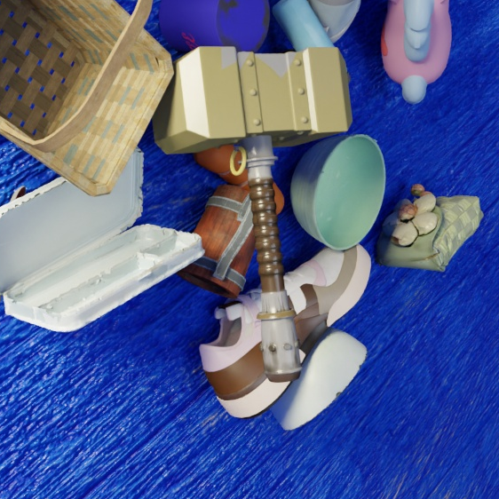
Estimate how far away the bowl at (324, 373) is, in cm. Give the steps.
Edge pixels: (351, 335), (286, 430)
Real size across the line of sight: about 15.2 cm
Size in pixels = sqrt((351 - 286)^2 + (430 - 335)^2) = 115 px
Focal length: about 810 px
Distance from the camera = focal length * real size / size in pixels = 810 * 15.2 / 115 = 107.1 cm
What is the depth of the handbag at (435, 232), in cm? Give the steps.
Edge pixels: (381, 225), (479, 225)
Real size across the line of sight: about 14.9 cm
Size in pixels = 479 - 381 = 98 px
Distance from the camera = focal length * real size / size in pixels = 810 * 14.9 / 98 = 123.2 cm
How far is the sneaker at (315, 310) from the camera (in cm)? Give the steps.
Edge pixels: (360, 245), (219, 403)
Real size across the line of sight: about 26.8 cm
Size in pixels = sqrt((360 - 219)^2 + (403 - 245)^2) = 212 px
Distance from the camera = focal length * real size / size in pixels = 810 * 26.8 / 212 = 102.4 cm
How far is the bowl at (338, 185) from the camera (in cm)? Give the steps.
Edge pixels: (339, 135), (339, 250)
Real size across the line of sight: about 14.9 cm
Size in pixels = 250 - 135 = 115 px
Distance from the camera = focal length * real size / size in pixels = 810 * 14.9 / 115 = 104.9 cm
